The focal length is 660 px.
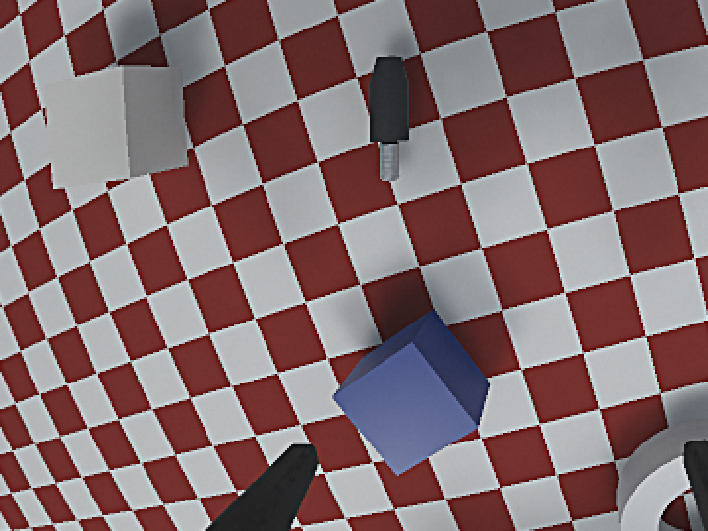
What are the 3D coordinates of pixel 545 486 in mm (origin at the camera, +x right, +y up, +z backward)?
(59, -71, -193)

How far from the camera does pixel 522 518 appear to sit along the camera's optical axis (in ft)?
0.65

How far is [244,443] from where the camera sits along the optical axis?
0.22 m

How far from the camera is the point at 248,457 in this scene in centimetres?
22.5

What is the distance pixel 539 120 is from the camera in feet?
0.55

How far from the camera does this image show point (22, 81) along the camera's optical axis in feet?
0.72

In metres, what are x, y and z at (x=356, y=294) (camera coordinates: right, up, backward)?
(0.001, -0.008, -0.197)

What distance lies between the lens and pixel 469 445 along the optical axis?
7.79 inches

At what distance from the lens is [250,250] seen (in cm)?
20.5

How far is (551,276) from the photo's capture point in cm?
17.8
